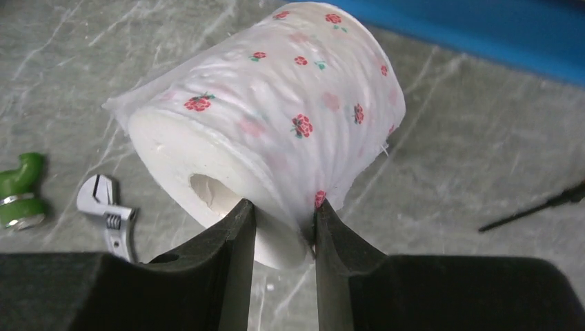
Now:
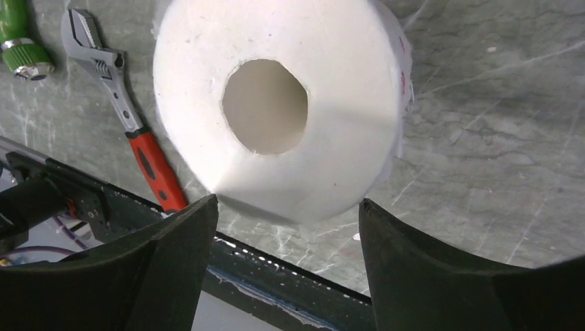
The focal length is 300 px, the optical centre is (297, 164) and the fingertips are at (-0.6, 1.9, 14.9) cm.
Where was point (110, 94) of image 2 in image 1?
[109, 243]
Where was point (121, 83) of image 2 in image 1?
[127, 232]
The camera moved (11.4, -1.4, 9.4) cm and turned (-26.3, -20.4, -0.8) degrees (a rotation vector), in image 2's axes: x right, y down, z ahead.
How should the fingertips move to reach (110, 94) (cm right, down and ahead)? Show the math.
In image 1: (109, 243)
Lens distortion: small
With the camera's turn undone = (109, 243) rotated by (26.3, 20.4, 0.8) degrees = (237, 99)
Shift in x = 237 − 110 = 127 px
Pixels from centre = 237 − 297 = -60 px
Depth = (focal length × move right − pixels from centre × move ahead) ÷ shift = (300 × 11.4 − (-60) × 9.4) ÷ 127 = (3420 − (-564)) ÷ 127 = 3984 ÷ 127 = 31.4 cm
Right of the camera ≈ -19.9 cm
Down from the camera ≈ -7.3 cm
Offset = (right, down, depth) − fingertips = (-19.9, -7.3, 31.4) − (-0.6, 1.9, 14.9) = (-19.3, -9.2, 16.5) cm
Would closing now pinch that exact spot? no
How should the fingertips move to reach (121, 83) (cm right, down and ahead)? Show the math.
In image 1: (127, 232)
Lens distortion: small
With the camera's turn undone = (127, 232) rotated by (26.3, 20.4, 0.8) degrees = (250, 89)
Shift in x = 250 − 121 = 129 px
Pixels from centre = 250 − 297 = -47 px
Depth = (focal length × move right − pixels from centre × move ahead) ÷ shift = (300 × 11.4 − (-47) × 9.4) ÷ 129 = (3420 − (-441.8)) ÷ 129 = 3861.8 ÷ 129 = 29.9 cm
Right of the camera ≈ -17.8 cm
Down from the camera ≈ -8.2 cm
Offset = (right, down, depth) − fingertips = (-17.8, -8.2, 29.9) − (-0.6, 1.9, 14.9) = (-17.2, -10.1, 15.0) cm
Would closing now pinch that exact spot? no
